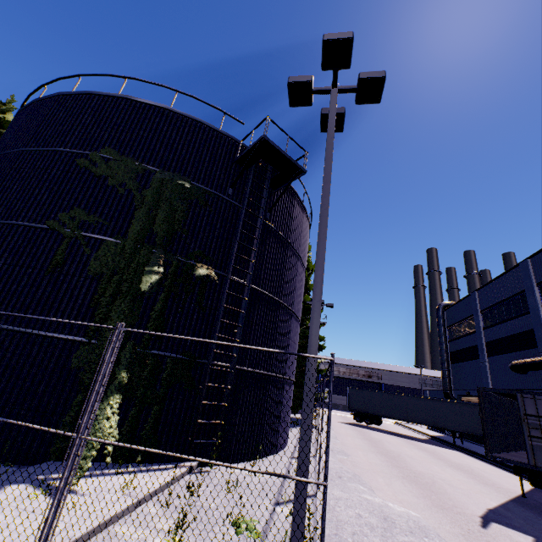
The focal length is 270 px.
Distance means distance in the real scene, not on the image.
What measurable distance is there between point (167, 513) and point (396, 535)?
487 centimetres

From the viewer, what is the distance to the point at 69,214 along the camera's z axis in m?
8.68

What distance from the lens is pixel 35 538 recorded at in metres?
3.50

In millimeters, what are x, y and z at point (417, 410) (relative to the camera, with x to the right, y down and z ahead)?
(13990, 13342, 25953)

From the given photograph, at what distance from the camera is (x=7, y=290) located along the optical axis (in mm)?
7668

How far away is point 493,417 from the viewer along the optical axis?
436 inches

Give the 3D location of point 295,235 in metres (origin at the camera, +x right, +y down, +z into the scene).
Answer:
(1.32, -1.86, 14.32)

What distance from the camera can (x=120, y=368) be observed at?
7.12 m

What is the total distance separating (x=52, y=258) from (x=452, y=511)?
46.4 feet

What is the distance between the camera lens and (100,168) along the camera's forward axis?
9414mm

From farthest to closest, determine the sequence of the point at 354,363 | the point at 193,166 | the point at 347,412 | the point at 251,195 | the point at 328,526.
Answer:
the point at 354,363 → the point at 347,412 → the point at 251,195 → the point at 193,166 → the point at 328,526

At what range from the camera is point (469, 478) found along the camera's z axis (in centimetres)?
1265

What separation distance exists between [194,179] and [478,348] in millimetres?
32299

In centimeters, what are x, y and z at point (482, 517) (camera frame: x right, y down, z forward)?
(629, 732, 806)

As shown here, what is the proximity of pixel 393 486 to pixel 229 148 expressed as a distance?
1446 cm

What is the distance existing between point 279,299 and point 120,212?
23.0ft

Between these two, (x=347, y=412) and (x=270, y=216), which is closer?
(x=270, y=216)

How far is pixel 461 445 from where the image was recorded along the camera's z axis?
22.6m

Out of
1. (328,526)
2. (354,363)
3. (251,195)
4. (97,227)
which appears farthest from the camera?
(354,363)

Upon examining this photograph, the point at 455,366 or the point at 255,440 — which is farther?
the point at 455,366

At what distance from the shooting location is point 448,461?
16375 millimetres

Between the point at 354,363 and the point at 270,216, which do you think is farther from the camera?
the point at 354,363

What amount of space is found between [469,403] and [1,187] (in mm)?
32957
